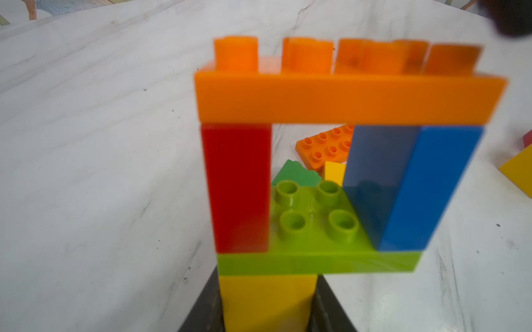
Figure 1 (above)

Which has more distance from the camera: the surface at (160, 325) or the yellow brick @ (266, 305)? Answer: the surface at (160, 325)
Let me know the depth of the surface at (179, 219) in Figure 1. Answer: 16.4 centimetres
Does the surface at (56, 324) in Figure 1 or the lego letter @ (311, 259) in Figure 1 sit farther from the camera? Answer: the surface at (56, 324) in Figure 1
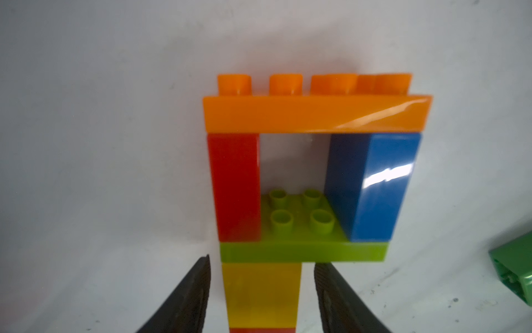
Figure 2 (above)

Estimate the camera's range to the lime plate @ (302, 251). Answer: 6.9 centimetres
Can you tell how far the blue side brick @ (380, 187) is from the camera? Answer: 6.1 centimetres
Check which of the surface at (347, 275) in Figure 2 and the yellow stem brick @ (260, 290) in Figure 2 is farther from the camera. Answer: the surface at (347, 275) in Figure 2
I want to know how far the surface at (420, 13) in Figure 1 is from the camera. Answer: 40.3 centimetres
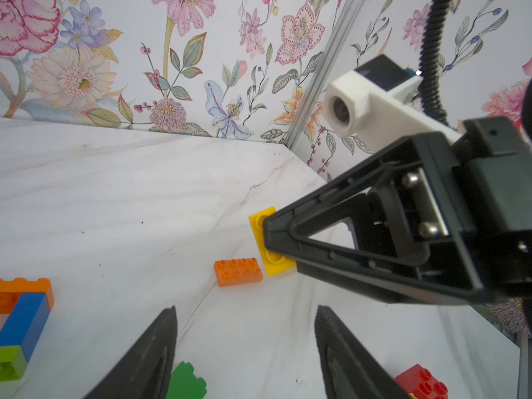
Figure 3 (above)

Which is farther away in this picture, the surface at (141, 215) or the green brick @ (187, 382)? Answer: the surface at (141, 215)
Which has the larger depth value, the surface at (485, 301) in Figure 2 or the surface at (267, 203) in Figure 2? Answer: the surface at (485, 301) in Figure 2
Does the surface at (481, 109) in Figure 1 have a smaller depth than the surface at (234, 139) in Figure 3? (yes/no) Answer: yes
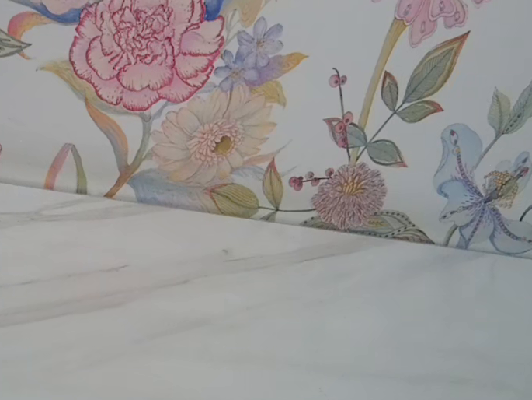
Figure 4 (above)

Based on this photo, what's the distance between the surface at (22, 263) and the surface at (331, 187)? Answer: 40.6 centimetres
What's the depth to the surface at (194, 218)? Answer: 58.5 centimetres
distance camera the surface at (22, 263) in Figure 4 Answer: 40.3 centimetres
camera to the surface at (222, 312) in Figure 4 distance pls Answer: 45.2 centimetres
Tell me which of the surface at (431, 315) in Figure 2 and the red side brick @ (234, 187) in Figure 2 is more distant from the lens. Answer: the surface at (431, 315) in Figure 2
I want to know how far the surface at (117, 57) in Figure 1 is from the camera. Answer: 28.3 centimetres
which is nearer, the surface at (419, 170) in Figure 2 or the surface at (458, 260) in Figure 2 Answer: the surface at (419, 170) in Figure 2
